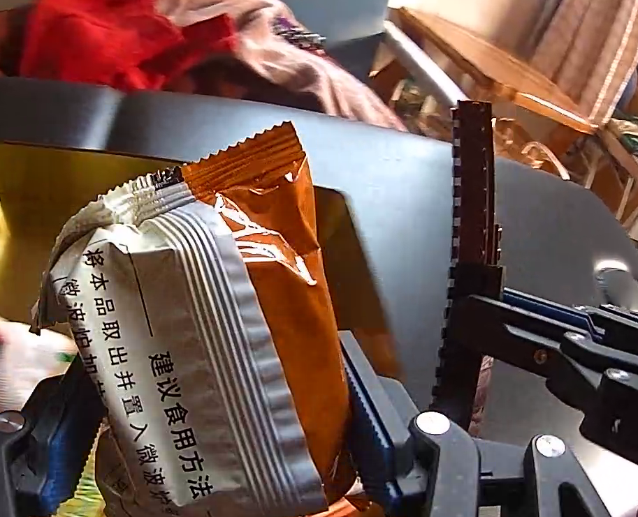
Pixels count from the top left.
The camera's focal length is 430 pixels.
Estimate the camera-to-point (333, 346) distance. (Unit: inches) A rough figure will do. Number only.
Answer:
4
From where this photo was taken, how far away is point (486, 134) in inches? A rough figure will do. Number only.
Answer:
6
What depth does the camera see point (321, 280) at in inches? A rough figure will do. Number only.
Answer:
4
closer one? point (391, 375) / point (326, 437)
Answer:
point (326, 437)
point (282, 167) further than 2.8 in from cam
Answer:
Yes
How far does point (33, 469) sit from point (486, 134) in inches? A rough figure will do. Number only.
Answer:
7
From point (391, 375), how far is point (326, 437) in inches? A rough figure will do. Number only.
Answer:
6
